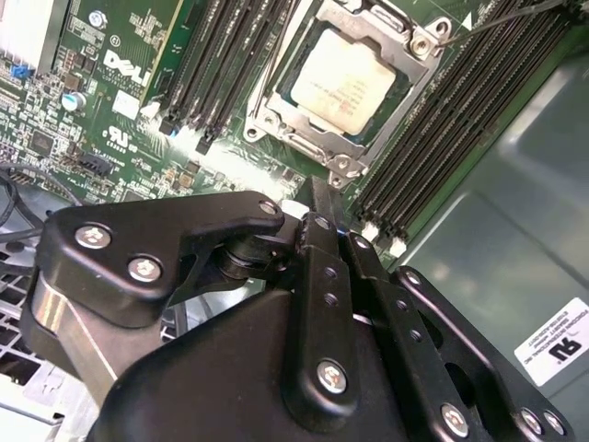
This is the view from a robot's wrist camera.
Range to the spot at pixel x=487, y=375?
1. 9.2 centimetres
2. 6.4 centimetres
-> 1
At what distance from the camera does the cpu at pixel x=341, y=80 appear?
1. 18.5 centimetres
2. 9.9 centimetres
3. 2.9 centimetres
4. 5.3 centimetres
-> 1
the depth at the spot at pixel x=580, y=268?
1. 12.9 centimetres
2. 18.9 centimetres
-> 1
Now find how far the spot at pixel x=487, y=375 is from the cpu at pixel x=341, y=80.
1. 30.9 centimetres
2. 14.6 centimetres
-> 2
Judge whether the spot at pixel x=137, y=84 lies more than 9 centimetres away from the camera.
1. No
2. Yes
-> 2
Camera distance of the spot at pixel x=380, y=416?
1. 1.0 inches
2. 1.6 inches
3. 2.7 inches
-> 3
